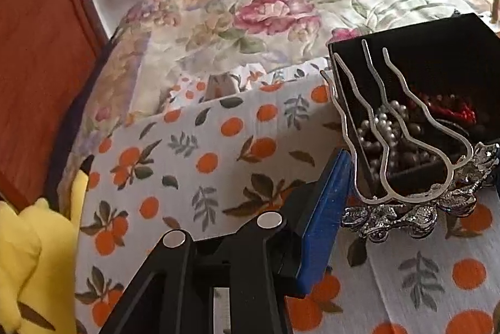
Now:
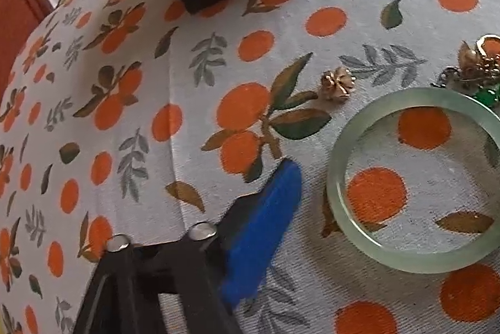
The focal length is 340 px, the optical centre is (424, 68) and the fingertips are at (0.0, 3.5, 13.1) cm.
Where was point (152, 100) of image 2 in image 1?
[363, 313]
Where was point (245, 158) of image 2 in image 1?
out of view
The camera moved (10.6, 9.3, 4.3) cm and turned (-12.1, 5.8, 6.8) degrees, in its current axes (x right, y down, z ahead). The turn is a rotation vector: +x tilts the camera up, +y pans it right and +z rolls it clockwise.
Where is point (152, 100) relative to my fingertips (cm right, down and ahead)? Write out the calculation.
Same point in image 1: (363, 313)
Lens distortion: too large to triangulate
Depth ~ 13.6 cm
Right of the camera ~ -14.3 cm
Down from the camera ~ 1.6 cm
Offset = (right, down, depth) - fingertips = (-14.3, 1.6, 13.6) - (0.0, 3.5, 13.1) = (-14.3, -1.9, 0.5) cm
Between the fingers? no
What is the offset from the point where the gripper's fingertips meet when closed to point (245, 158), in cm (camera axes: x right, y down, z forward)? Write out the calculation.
Same point in image 1: out of view, so can't triangulate
Depth ~ 12.2 cm
Right of the camera ~ -7.3 cm
Down from the camera ~ 3.7 cm
Offset = (right, down, depth) - fingertips = (-7.3, 3.7, 12.2) - (0.0, 3.5, 13.1) = (-7.3, 0.2, -0.9) cm
Between the fingers? no
